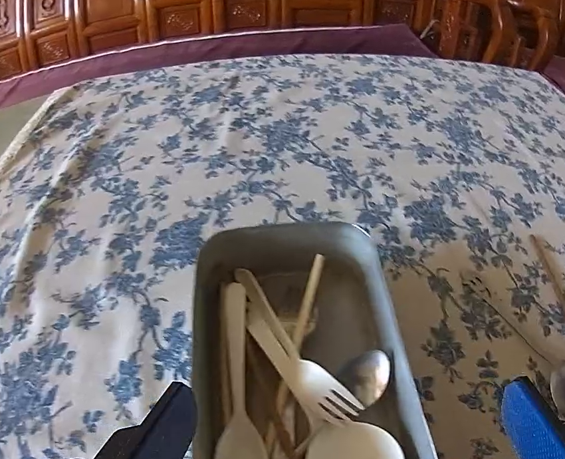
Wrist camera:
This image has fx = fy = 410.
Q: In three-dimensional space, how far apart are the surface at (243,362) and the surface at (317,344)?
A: ~5.8 centimeters
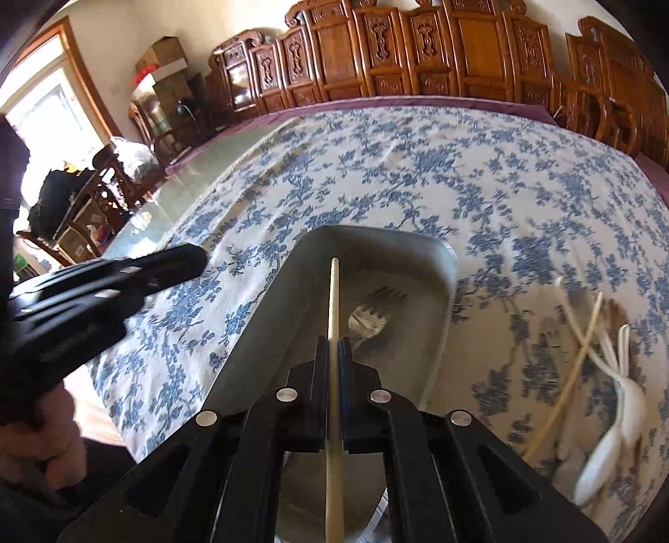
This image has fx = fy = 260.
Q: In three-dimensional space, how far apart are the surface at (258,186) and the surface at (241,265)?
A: ~17.9 centimeters
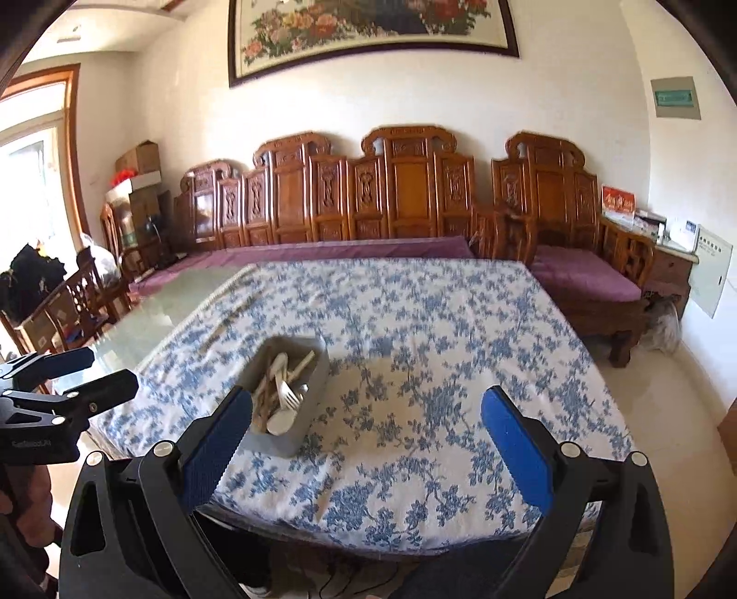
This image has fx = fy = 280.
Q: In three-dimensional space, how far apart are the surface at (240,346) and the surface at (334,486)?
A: ~38.1 centimeters
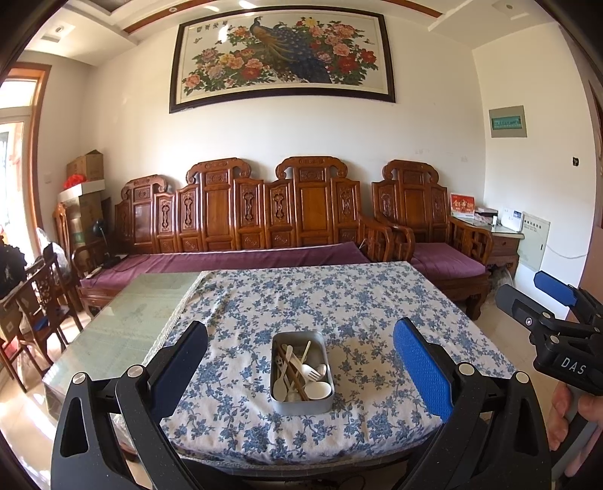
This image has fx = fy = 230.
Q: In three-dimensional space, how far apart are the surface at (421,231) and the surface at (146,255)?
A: ~222.0 centimeters
